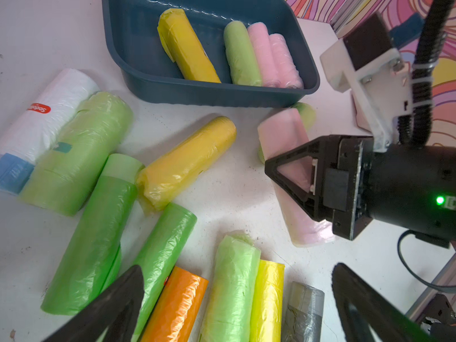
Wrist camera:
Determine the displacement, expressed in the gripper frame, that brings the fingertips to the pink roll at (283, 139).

Move 5.0 cm to the right, 2.2 cm up and 13.0 cm forward.

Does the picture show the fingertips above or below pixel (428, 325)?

In the picture, the fingertips are above pixel (428, 325).

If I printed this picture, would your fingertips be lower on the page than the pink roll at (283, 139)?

Yes.

